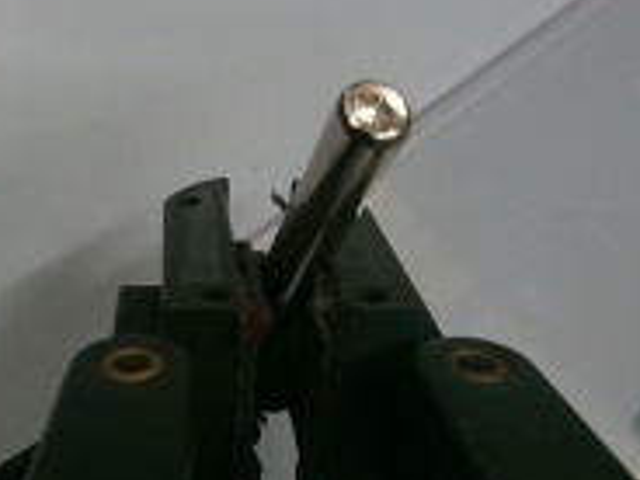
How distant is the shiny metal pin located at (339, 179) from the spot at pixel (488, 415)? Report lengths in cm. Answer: 2.5 centimeters
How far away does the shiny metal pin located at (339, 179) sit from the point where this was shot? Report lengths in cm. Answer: 7.5 centimeters
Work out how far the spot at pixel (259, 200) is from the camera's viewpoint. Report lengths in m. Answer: 0.136 meters
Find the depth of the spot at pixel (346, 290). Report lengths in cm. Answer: 8.3 centimeters
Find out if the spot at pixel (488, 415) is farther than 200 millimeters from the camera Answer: no
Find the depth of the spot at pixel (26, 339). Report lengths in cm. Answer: 11.1 centimeters
